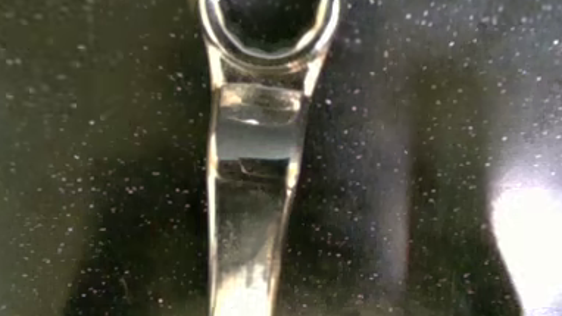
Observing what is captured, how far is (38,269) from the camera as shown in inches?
3.77

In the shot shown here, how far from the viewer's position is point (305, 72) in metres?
0.083

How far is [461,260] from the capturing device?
9.6cm

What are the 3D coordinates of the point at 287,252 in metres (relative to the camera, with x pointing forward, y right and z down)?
(0.096, 0.001, 0.019)

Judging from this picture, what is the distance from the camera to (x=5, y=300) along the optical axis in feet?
0.319

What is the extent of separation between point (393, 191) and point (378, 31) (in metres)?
0.030

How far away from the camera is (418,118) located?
3.55 inches

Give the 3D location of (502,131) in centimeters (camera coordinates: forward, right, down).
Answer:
(9.1, 4.2, -0.5)

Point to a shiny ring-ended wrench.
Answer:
(252, 225)

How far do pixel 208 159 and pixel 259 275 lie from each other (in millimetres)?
22

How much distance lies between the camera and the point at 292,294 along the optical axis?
9.8 cm

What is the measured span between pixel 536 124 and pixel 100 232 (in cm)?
8.7

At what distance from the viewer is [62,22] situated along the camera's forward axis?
0.282ft

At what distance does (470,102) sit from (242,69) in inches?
1.67

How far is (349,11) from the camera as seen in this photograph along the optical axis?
0.284ft
